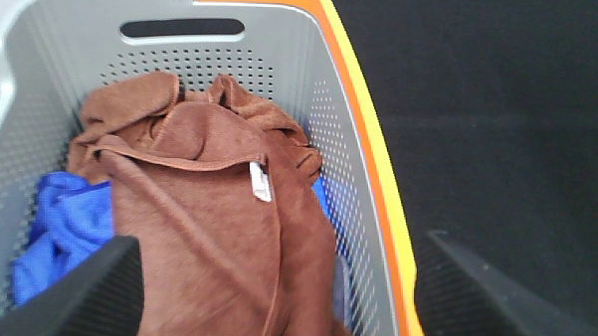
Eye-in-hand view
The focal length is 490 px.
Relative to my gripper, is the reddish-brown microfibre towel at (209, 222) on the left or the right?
left

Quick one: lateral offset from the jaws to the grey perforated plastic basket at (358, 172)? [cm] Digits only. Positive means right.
5.9

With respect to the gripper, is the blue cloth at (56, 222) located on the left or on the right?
left

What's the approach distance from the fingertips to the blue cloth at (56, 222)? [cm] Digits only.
24.1

